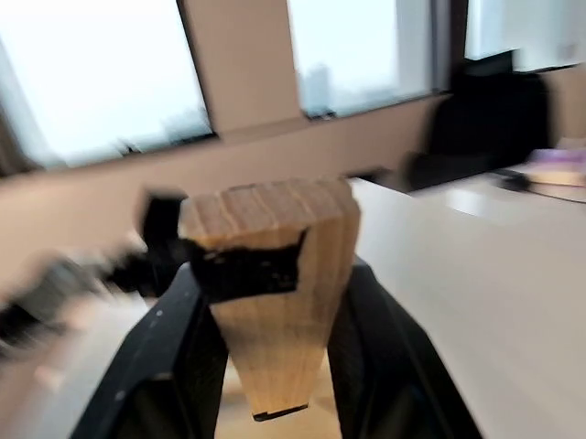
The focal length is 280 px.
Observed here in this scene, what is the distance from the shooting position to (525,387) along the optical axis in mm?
264

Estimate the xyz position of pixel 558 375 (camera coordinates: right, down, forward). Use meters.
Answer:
(0.269, 0.137, 0.268)

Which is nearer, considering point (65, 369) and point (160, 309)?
point (160, 309)

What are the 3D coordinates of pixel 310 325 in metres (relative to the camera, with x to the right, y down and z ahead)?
(0.006, 0.023, 0.070)

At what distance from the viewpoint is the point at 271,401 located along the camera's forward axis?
10.7 cm

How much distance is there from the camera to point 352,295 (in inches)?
2.58

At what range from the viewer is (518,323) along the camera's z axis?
1.088 ft

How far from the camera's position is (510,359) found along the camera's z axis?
291 millimetres

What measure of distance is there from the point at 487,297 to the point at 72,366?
1.857ft

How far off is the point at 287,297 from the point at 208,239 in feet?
0.075

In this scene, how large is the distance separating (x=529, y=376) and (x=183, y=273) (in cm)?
36.0

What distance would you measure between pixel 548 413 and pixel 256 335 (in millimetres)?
322

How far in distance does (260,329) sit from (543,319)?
0.417 m

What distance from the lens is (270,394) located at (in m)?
0.102

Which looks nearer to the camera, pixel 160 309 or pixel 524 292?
pixel 160 309

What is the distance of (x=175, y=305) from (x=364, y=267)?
0.153ft

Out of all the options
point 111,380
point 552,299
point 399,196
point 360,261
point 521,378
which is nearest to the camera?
point 111,380

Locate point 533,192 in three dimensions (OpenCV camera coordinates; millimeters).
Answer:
(583, -101, 653)

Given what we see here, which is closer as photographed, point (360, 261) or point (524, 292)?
point (360, 261)

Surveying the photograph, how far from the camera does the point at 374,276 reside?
7.0cm

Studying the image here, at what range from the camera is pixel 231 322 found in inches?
2.58

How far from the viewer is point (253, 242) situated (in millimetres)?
54

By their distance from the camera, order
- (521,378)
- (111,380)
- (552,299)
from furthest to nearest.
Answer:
1. (552,299)
2. (521,378)
3. (111,380)
